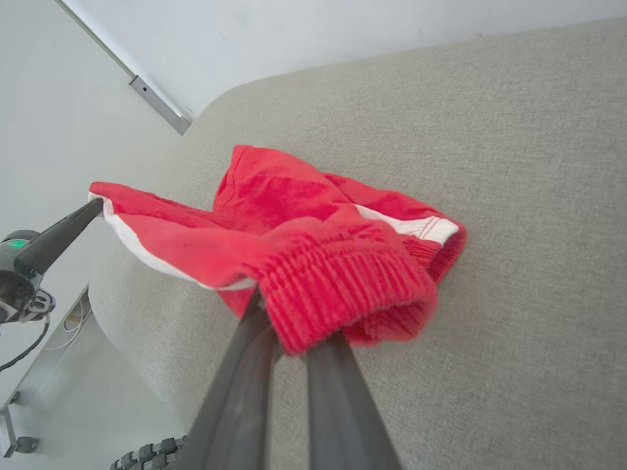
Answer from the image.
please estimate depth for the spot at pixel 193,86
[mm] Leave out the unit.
947

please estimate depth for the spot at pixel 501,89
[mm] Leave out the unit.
258

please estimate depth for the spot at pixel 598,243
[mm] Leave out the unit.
168

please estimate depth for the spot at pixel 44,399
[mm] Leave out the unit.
958

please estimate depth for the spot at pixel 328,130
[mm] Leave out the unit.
332

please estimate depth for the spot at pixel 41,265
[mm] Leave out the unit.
250

